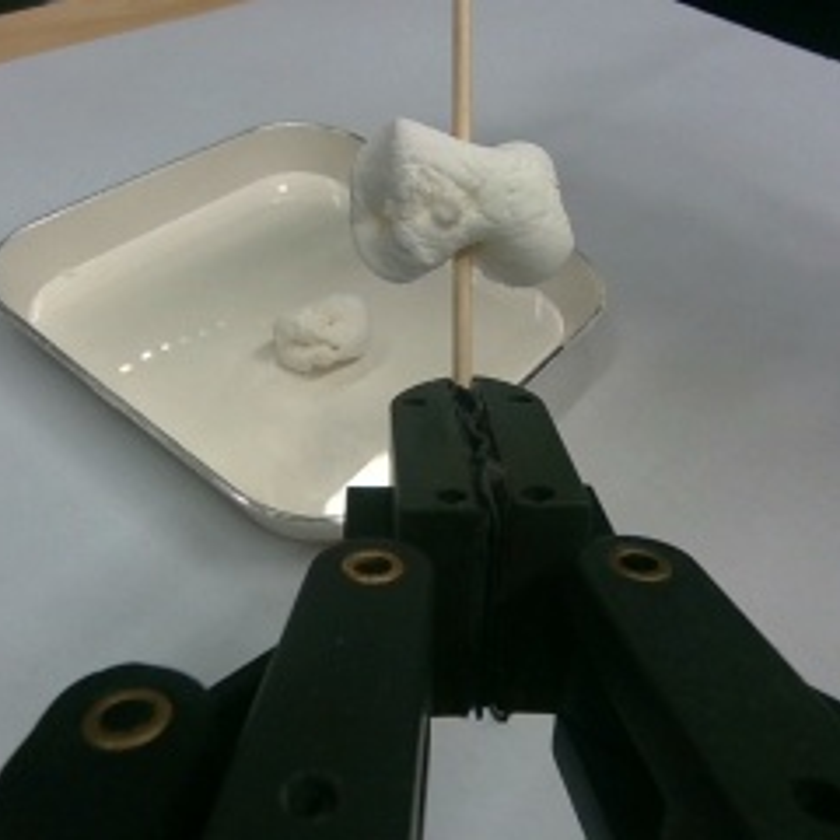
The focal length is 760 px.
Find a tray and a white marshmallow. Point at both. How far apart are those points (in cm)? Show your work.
Tray: at (148, 281), depth ~ 25.0 cm
White marshmallow: at (323, 330), depth ~ 22.4 cm
Offset in the image plane ~ 6.3 cm
Depth offset = 25.0 - 22.4 = 2.6 cm
Straight-line distance = sqrt(offset in the image plane**2 + depth offset**2) = sqrt(6.3**2 + 2.6**2) = 6.8 cm
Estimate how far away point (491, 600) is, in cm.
8.2
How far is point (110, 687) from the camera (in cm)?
6.0
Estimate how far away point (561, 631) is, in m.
0.080
